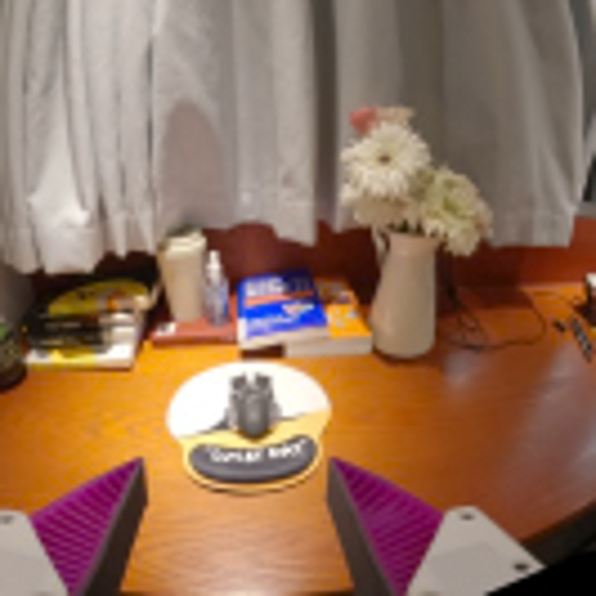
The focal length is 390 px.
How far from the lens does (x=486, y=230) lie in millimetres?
525

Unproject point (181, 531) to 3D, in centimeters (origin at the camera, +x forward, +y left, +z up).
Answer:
(37.1, 12.1, -26.3)

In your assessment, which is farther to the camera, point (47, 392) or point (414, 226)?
point (47, 392)

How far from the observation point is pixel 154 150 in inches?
20.47

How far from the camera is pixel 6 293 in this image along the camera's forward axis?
24.99 inches

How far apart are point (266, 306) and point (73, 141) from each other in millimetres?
426

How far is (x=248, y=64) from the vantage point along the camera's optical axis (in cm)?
59.9

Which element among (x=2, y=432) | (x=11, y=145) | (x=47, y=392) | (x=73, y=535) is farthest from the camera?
(x=47, y=392)

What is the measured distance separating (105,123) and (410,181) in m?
0.420

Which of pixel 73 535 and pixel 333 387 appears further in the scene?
pixel 333 387

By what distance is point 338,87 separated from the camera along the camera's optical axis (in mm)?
568

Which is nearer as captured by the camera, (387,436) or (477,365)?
(387,436)

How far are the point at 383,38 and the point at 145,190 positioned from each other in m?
0.456

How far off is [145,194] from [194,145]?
112 mm

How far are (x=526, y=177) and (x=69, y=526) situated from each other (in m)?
0.804

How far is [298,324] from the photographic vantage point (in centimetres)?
64.3

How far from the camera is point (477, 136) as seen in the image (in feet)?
2.077

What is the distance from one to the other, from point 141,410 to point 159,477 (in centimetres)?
13.4

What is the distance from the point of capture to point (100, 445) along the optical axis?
18.36 inches

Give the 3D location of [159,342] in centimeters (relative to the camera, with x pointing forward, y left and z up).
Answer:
(66.9, 24.7, -8.0)

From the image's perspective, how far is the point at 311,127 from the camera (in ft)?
1.768

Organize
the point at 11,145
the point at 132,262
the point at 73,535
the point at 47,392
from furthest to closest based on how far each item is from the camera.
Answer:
the point at 132,262 > the point at 47,392 > the point at 11,145 > the point at 73,535

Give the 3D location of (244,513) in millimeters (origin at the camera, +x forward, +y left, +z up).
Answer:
(400, 53, -246)
